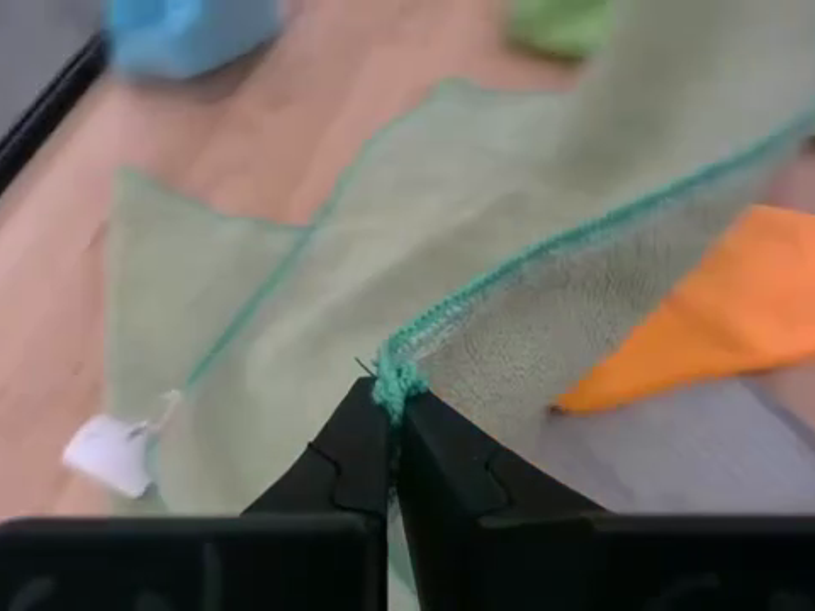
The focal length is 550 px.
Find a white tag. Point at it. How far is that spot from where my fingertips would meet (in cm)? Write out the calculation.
Where the fingertips would meet: pixel (389, 406), depth ~ 11.0 cm
White tag: pixel (106, 448), depth ~ 32.0 cm
Ahead = object depth - fingertip depth = 32.0 - 11.0 = 21.0 cm
Right of the fingertips ~ -14.6 cm
Down from the fingertips ~ 6.2 cm
Distance = sqrt(ahead**2 + right**2 + down**2) = sqrt(21.0**2 + (-14.6)**2 + 6.2**2) = 26.3 cm
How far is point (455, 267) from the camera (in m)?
0.326
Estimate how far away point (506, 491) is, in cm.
6.3
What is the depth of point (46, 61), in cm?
215.0
